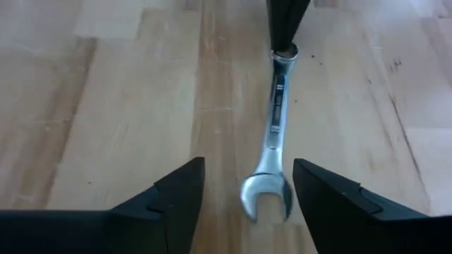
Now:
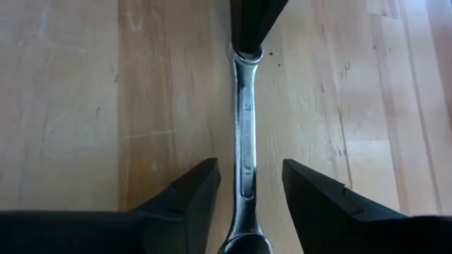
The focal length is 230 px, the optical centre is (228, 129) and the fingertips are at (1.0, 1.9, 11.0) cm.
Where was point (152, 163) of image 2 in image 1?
[215, 128]
